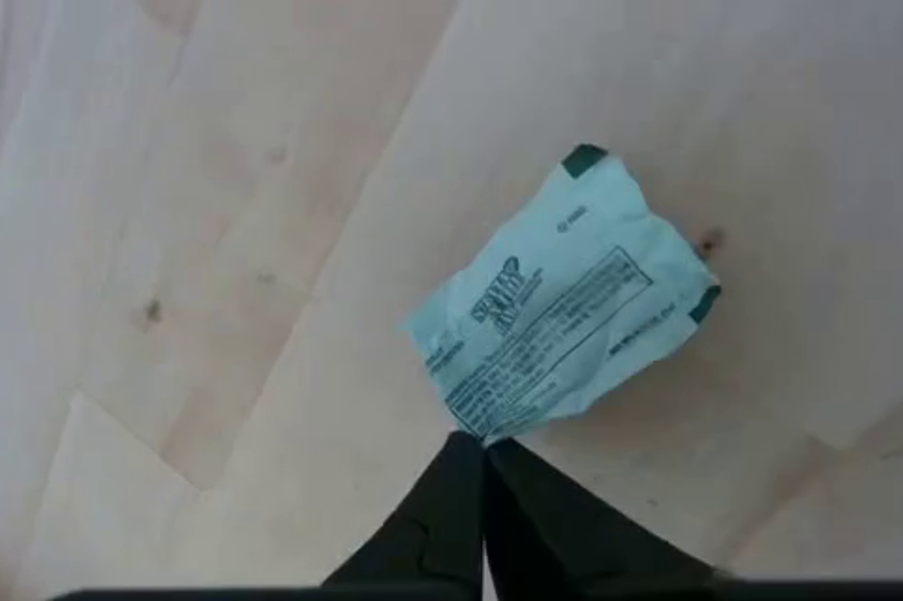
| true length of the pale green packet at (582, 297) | 2.0 inches |
